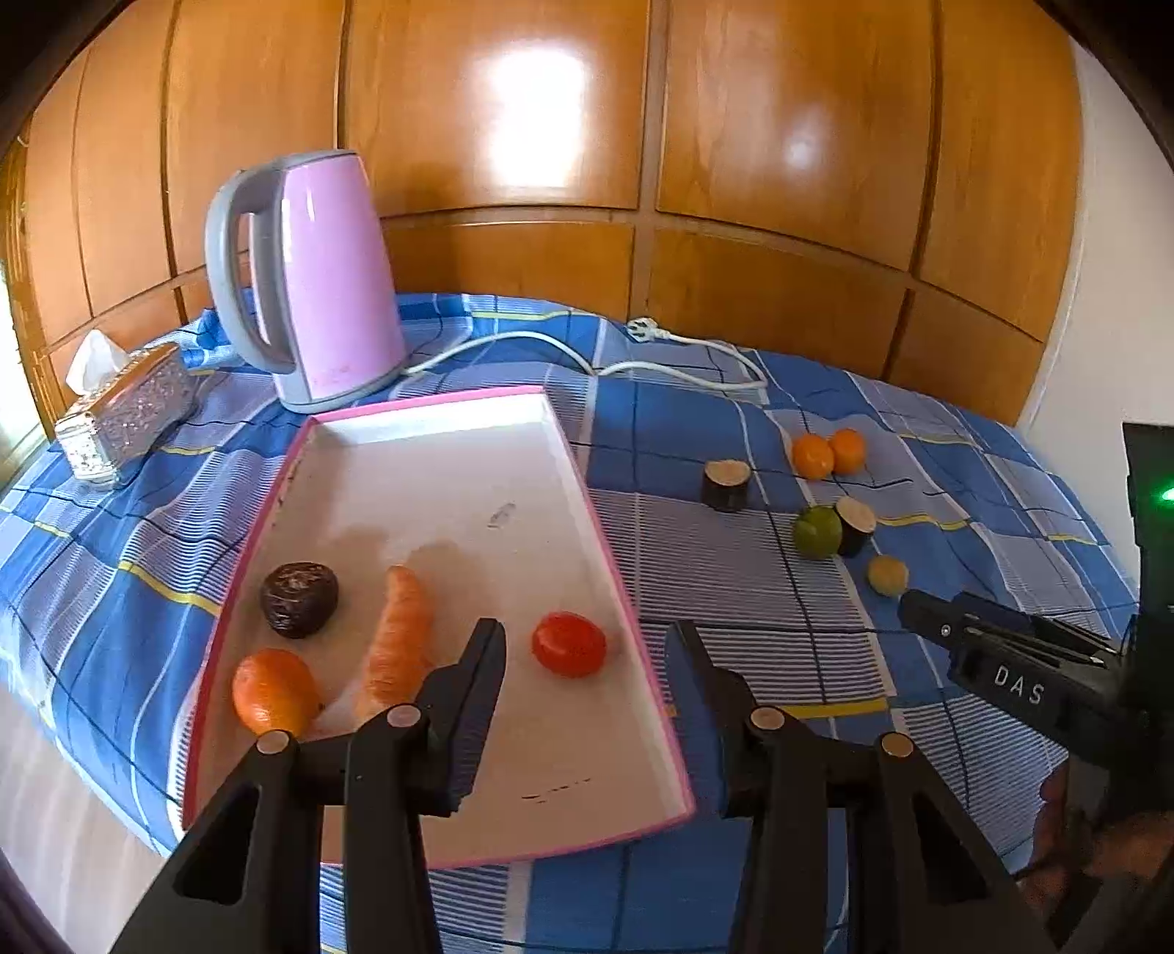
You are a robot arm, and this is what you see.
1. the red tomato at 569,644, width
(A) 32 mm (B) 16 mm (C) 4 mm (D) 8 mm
A
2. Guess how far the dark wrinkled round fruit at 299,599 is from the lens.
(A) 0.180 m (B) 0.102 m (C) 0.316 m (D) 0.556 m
A
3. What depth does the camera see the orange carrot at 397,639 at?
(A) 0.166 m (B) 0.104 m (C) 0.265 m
A
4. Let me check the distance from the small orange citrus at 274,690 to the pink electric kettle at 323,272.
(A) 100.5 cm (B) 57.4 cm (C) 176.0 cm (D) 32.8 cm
D
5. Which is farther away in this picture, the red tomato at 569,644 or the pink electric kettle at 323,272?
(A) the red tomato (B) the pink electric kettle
B
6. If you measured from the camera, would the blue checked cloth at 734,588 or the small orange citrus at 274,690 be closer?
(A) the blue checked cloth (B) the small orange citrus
B
